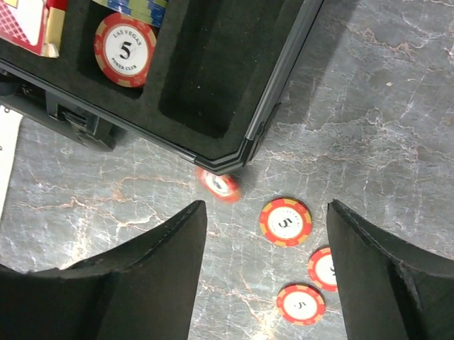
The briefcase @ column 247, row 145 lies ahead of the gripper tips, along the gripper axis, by 3.3 cm.
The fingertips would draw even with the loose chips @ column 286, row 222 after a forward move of 3.5 cm.
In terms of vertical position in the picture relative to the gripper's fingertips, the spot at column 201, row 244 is further down.
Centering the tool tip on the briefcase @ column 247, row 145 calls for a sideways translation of 1.0 cm to the left.
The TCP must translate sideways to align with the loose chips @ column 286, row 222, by 1.4 cm to the right.
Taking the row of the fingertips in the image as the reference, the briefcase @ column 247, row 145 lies above it.
